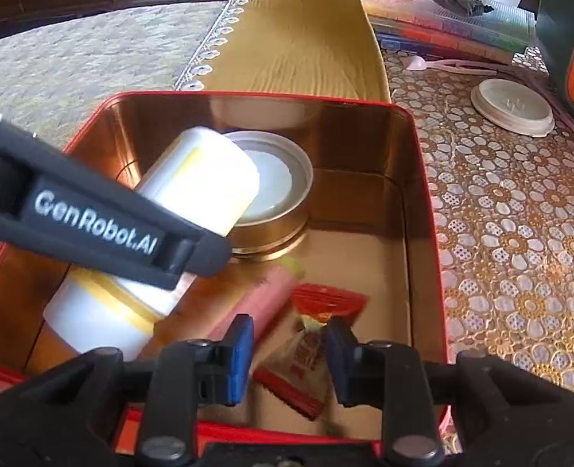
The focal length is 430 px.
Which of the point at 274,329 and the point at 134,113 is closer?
the point at 274,329

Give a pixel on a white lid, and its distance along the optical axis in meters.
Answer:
(274, 189), 0.229 meters

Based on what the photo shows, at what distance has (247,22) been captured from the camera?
47.2 cm

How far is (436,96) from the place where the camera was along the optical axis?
14.09 inches

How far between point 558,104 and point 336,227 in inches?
11.23

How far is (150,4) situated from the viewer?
1.564 metres

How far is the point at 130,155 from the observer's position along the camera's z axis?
26.4 cm

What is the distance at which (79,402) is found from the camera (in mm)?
66

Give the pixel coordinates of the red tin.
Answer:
(426, 201)

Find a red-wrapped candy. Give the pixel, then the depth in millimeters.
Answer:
(309, 350), 162 millimeters

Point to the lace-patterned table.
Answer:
(558, 270)

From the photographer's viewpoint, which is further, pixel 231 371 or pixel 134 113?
pixel 134 113

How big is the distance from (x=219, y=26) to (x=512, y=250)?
0.408 m

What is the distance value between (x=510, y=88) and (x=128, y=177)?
0.346 meters

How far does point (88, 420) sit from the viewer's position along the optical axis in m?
0.061

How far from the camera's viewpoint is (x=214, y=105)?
0.240 meters

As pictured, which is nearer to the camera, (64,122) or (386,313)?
(386,313)

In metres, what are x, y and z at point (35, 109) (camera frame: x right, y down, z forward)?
(-0.250, -0.122, 0.360)

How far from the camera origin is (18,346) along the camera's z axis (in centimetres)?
16.8

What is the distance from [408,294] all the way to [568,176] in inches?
7.69

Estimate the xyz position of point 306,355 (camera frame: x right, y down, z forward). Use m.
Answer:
(0.007, 0.047, 0.162)
